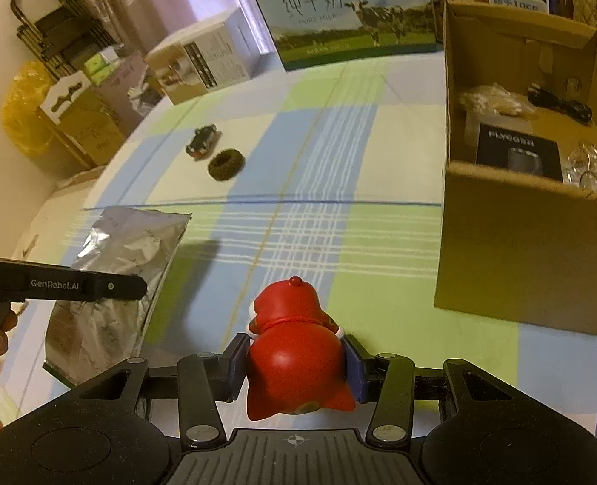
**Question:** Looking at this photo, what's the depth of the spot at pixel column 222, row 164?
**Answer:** 39.1 centimeters

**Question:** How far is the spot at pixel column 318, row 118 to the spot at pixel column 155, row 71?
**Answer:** 37.6 centimeters

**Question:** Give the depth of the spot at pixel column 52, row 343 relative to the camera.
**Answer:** 18.9 centimeters

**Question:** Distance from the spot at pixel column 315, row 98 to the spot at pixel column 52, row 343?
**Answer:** 43.9 centimeters

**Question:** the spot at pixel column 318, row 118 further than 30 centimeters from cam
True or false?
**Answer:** true

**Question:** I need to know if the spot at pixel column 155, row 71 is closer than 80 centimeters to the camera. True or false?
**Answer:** true

